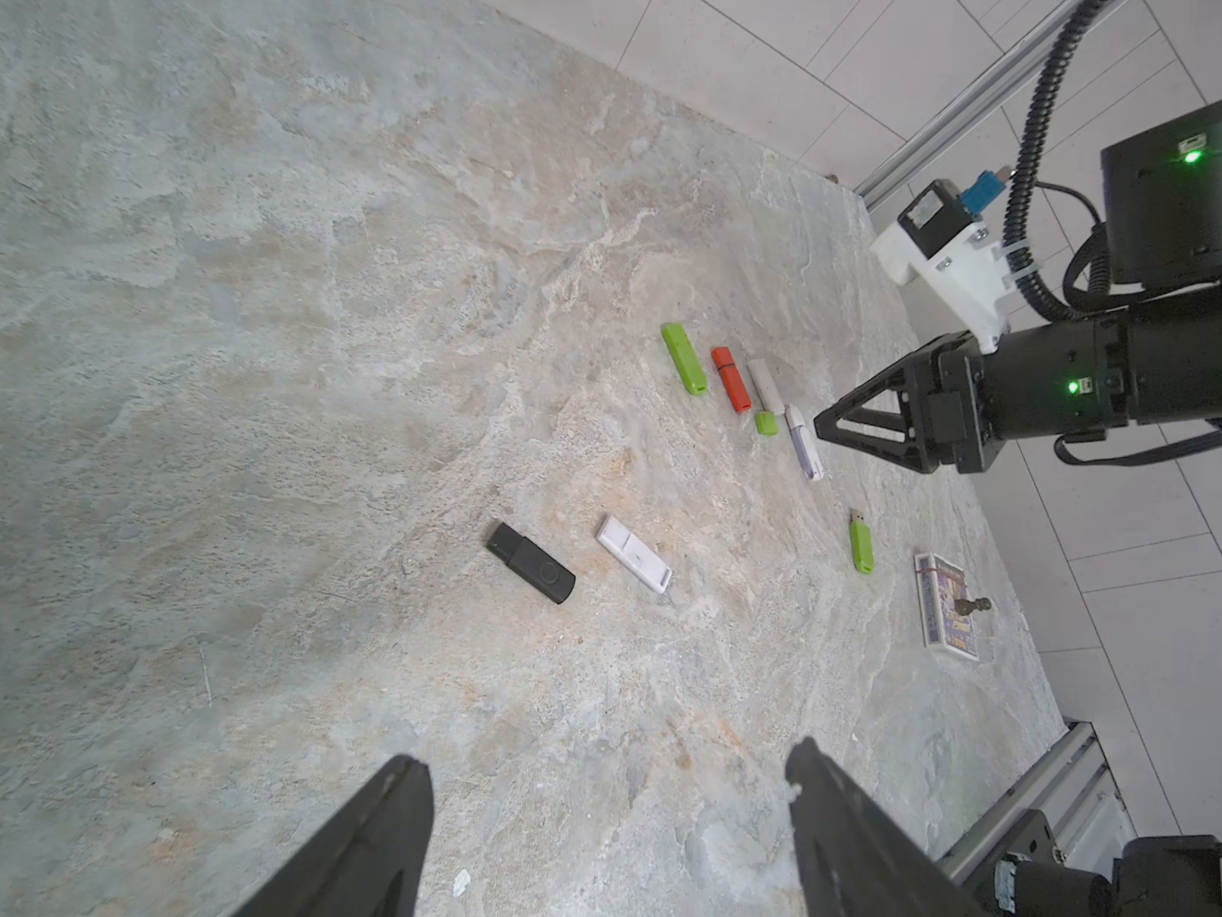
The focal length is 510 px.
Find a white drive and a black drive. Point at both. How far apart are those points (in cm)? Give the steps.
White drive: pixel (633, 552), depth: about 32.2 cm
Black drive: pixel (532, 562), depth: about 27.8 cm
Difference across the image: about 5.6 cm
Depth difference = 32.2 - 27.8 = 4.4 cm
Straight-line distance = sqrt(difference across the image^2 + depth difference^2) = sqrt(5.6^2 + 4.4^2) = 7.1 cm
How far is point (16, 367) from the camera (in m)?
0.194
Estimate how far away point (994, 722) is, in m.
0.504
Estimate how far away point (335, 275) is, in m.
0.273
